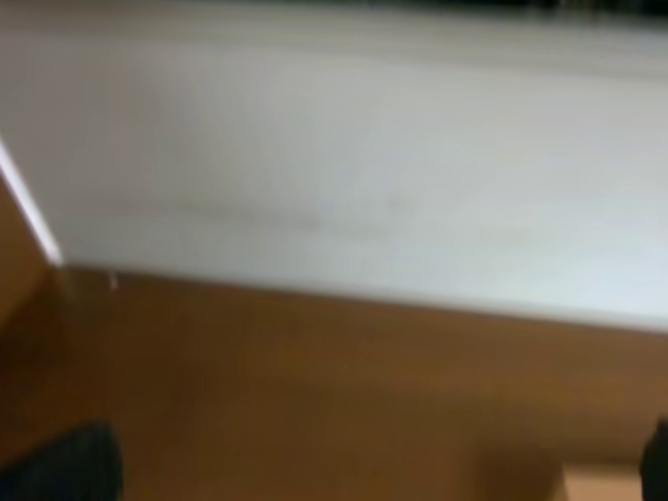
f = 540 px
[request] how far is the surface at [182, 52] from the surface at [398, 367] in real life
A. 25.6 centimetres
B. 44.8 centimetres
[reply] B. 44.8 centimetres
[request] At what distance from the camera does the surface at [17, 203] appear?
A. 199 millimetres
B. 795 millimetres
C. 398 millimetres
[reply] B. 795 millimetres
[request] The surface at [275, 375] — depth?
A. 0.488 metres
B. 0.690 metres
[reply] B. 0.690 metres
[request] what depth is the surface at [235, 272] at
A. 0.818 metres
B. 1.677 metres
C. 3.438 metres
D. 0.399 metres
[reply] A. 0.818 metres
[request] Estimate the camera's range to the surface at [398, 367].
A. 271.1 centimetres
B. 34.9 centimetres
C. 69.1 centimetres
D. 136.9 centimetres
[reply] C. 69.1 centimetres
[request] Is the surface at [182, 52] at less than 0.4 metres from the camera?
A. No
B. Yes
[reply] A. No
